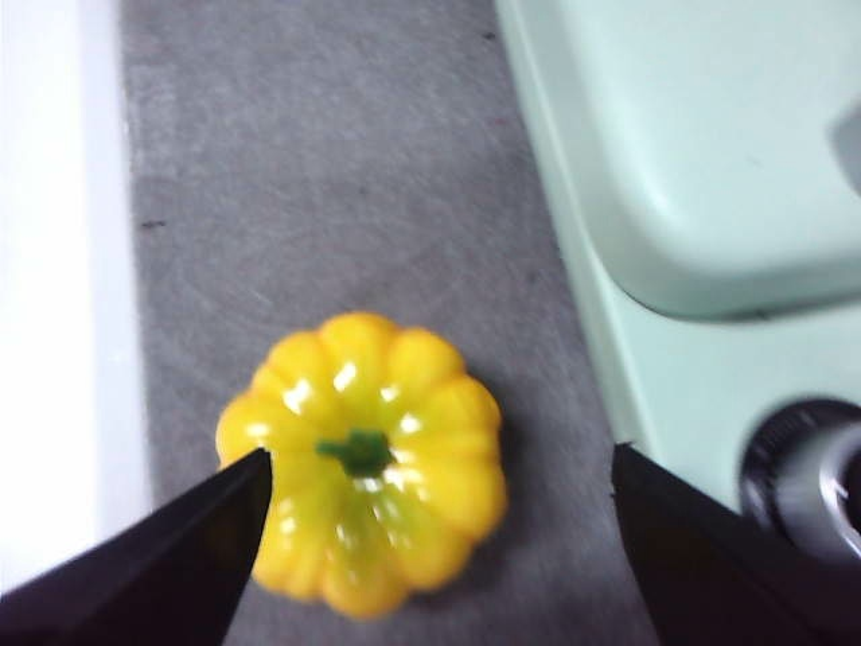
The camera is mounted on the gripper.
In a horizontally flipped copy of this photo, which side of the cooker would the pumpkin be on: left or right?
right

Which word wrongly describes where the cooker is relative to the pumpkin, left or right?
left

